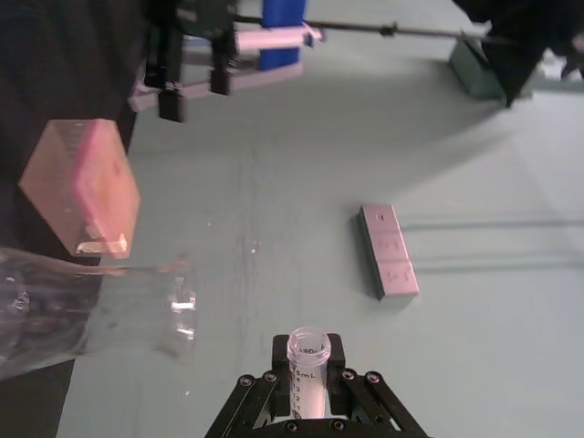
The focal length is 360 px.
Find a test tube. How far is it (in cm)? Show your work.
Location: (308, 344)
Endpoints: (290, 372), (326, 372)
Apparent size = 326 - 290 = 36 px
True size ≈ 1.4 cm
Distance = focal length × true size / apparent size = 360 × 1.4 / 36 = 14.0 cm
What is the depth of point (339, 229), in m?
0.94
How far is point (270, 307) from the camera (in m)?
0.80
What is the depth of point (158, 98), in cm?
24.2
